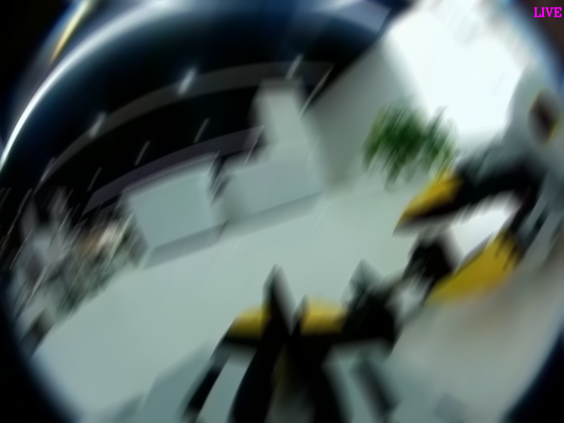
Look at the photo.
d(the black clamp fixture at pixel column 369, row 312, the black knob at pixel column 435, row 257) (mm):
56
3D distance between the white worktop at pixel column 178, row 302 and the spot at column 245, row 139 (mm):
4705
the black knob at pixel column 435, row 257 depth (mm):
87
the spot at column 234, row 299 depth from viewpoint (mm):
197
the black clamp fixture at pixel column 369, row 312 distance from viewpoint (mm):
83
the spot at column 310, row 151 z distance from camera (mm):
755
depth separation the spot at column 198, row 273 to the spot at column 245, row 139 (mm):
4125
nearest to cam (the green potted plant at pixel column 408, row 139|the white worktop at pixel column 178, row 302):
white worktop
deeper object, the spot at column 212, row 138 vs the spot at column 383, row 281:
spot at column 212, row 138
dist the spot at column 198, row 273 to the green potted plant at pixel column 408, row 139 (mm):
773
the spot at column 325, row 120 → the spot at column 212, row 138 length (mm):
2616
